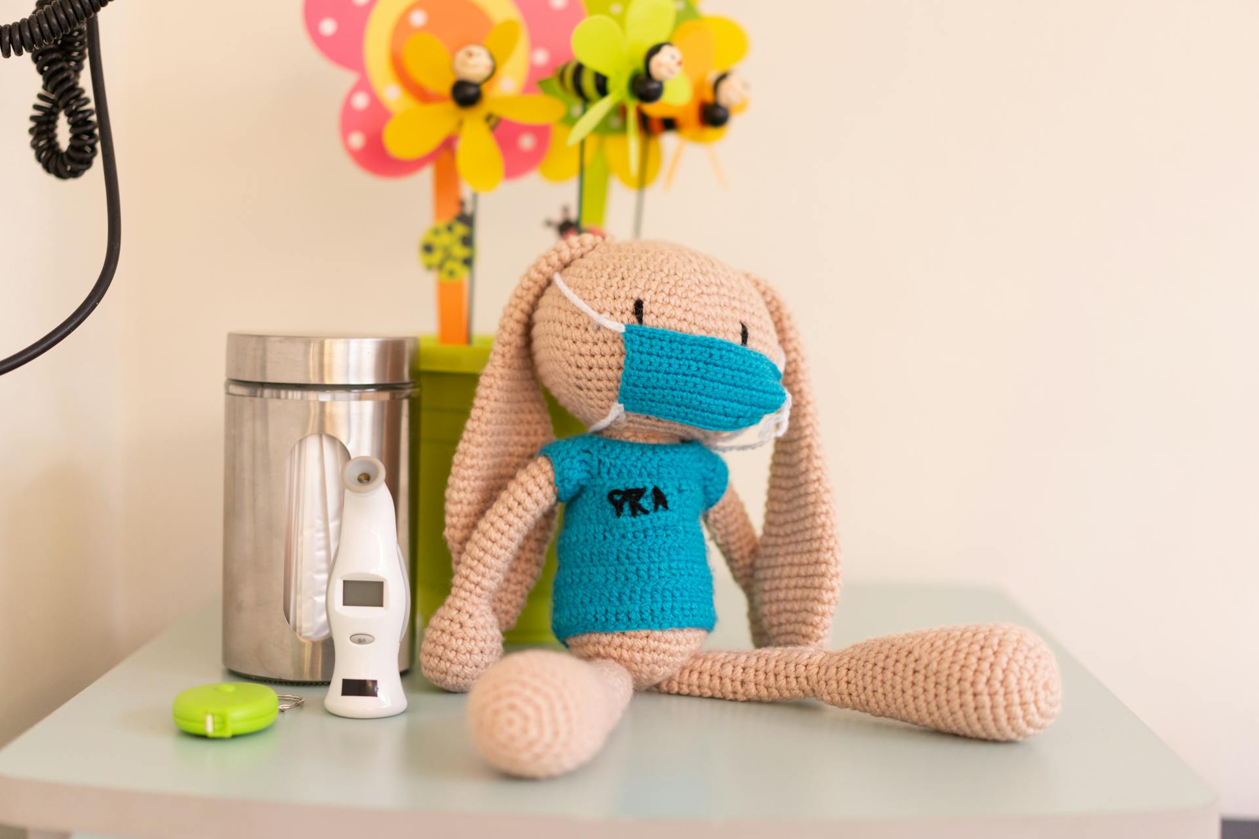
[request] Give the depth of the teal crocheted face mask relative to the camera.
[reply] 856 millimetres
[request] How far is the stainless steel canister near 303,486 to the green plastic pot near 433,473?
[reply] 126 millimetres
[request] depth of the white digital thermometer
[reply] 838 millimetres
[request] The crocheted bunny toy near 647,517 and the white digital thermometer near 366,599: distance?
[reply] 165 millimetres
